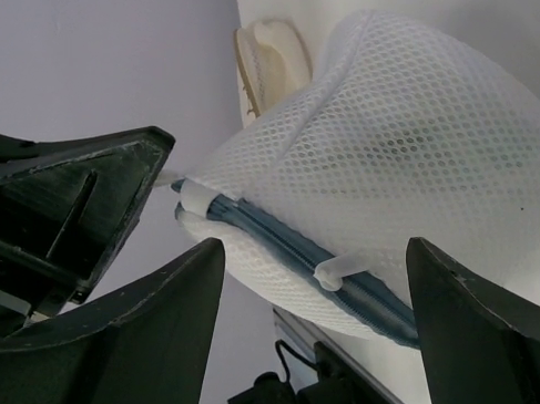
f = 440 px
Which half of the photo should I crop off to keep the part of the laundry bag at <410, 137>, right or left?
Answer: Left.
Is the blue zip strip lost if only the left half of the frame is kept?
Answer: Yes.
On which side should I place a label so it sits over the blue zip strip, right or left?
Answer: Right.
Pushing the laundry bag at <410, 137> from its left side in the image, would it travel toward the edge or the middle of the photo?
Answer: The edge.
